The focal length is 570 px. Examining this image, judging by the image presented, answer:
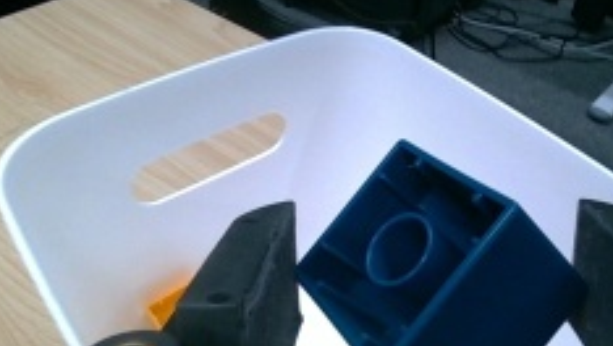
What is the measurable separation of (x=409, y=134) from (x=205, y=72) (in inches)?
3.98

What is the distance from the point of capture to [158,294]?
30.1 centimetres

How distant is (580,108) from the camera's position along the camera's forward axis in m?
1.543

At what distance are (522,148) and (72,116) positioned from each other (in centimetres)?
17.7

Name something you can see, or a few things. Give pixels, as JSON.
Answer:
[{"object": "orange block", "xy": [166, 305]}, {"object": "blue block", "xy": [436, 281]}]

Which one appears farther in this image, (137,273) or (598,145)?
(598,145)

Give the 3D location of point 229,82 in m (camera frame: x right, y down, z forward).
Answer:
(-0.033, -0.040, 0.263)

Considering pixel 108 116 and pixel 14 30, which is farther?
pixel 14 30

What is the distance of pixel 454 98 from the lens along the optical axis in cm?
25.0

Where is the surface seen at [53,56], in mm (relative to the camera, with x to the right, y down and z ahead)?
(-214, -99, 527)

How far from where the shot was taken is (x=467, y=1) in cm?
190.1

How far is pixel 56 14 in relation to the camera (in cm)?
57.9

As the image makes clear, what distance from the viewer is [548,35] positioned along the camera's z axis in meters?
1.836

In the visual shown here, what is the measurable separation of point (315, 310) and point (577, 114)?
1.437m

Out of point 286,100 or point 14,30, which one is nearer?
point 286,100

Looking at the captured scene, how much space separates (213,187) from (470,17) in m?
1.822

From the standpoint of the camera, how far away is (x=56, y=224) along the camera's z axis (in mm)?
234

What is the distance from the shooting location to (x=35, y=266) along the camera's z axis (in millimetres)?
174
